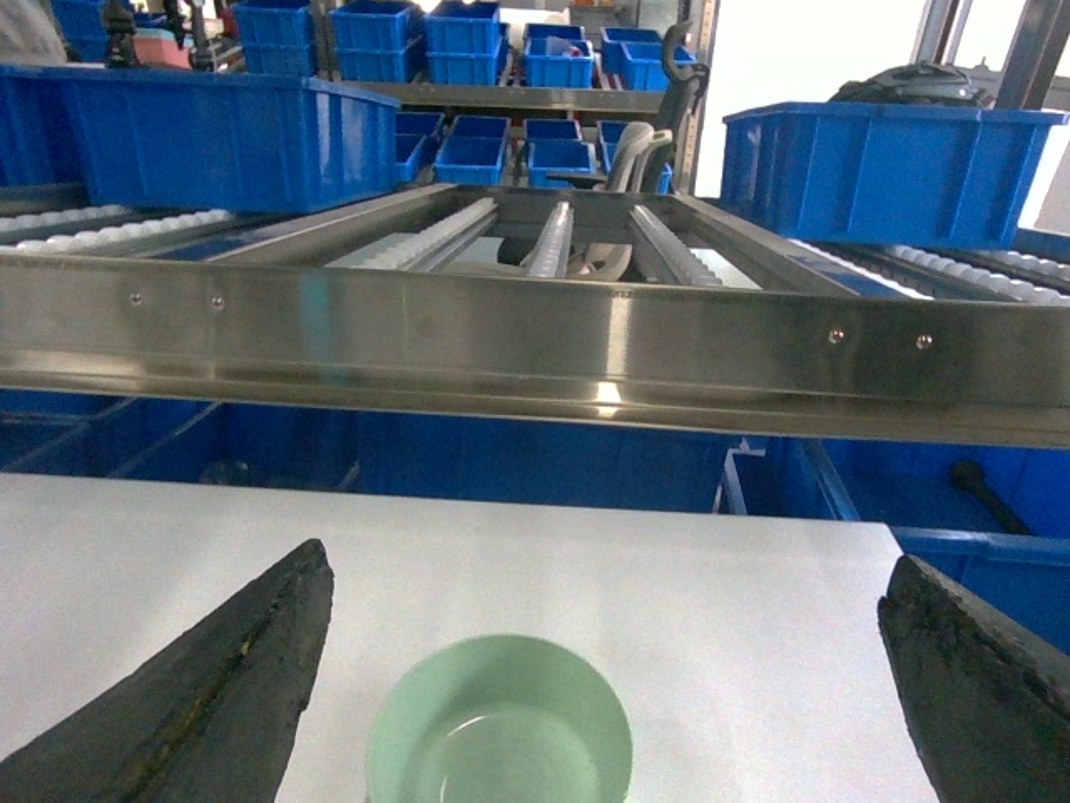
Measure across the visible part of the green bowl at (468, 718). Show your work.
Actual span ≈ 11.9 cm
Edge pixels: (377, 718), (626, 718)
Apparent span = 626 - 377 = 249 px
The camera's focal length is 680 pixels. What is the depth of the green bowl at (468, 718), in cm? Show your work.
Distance from the camera = focal length × actual span / apparent span = 680 × 11.9 / 249 = 32.5 cm
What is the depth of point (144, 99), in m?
0.855
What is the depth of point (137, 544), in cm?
47.1
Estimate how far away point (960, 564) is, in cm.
67.7
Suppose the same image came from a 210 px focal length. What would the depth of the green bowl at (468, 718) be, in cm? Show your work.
Distance from the camera = focal length × actual span / apparent span = 210 × 11.9 / 249 = 10.0 cm
